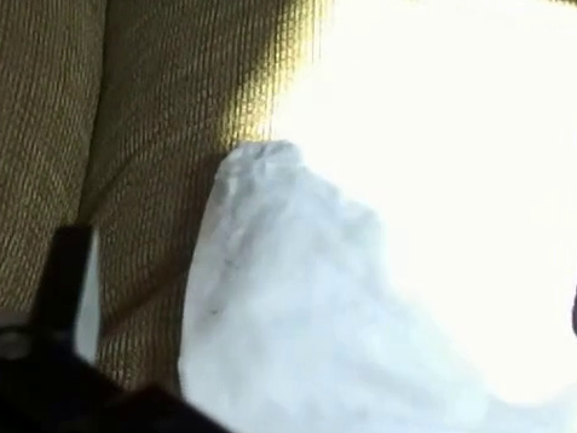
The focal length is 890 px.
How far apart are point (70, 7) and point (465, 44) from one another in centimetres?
23.3

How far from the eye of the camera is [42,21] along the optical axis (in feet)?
1.653

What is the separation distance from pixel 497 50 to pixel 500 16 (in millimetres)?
26

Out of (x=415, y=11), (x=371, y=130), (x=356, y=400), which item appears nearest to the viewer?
(x=356, y=400)

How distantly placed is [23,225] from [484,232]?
22.6 centimetres

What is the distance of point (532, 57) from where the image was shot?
1.614 ft

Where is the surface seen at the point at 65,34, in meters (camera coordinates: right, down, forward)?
(-0.132, -0.109, 0.512)

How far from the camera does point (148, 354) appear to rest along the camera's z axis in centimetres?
41.6

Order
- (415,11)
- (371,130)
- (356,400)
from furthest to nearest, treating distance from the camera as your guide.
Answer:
(415,11), (371,130), (356,400)

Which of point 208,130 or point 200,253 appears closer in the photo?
point 200,253

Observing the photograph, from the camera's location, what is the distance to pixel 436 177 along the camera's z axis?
438 mm

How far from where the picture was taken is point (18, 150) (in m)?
0.454

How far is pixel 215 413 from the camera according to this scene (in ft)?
1.295

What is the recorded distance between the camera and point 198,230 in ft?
1.448

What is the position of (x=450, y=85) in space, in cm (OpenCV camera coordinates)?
(8.3, -6.9, 47.6)

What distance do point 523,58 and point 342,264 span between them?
165 mm

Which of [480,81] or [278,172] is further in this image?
[480,81]

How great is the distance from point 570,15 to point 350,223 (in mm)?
193

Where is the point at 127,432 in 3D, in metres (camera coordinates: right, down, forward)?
(-0.017, 0.022, 0.091)

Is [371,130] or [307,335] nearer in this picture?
[307,335]

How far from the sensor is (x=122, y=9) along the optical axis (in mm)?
551

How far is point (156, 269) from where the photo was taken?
1.450 ft

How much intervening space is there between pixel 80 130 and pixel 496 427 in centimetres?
26.4
